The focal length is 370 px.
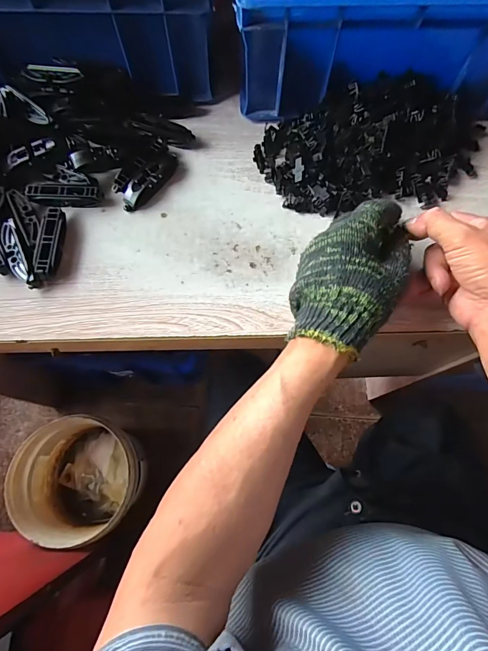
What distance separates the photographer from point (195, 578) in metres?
0.256

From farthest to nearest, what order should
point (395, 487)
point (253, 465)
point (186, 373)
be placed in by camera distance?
point (186, 373), point (395, 487), point (253, 465)

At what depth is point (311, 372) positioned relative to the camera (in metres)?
0.293

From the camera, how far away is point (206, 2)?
34.9 centimetres

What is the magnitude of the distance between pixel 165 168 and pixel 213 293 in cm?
15.4

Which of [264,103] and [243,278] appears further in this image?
[264,103]

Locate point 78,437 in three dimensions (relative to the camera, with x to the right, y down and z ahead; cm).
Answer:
(-44.7, 30.2, 100.8)

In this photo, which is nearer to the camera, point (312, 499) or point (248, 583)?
point (248, 583)

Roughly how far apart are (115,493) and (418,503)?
742mm

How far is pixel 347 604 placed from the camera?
0.282 metres

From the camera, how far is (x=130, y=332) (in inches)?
14.32

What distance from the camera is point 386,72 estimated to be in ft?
1.308

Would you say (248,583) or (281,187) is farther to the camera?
(281,187)

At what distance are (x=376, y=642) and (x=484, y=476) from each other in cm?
35.2

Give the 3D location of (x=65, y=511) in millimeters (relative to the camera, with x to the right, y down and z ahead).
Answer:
(-441, 460, 922)

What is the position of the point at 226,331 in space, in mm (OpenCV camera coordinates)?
(-18, 6, 365)

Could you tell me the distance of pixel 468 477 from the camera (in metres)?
0.513

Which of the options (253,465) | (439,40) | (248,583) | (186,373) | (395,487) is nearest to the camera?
(253,465)

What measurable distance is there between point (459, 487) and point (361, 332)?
0.369m

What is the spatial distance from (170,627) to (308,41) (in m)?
0.493

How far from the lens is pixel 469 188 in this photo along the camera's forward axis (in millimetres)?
418

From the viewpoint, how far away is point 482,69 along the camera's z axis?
1.291 ft

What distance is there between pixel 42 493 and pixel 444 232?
993 mm
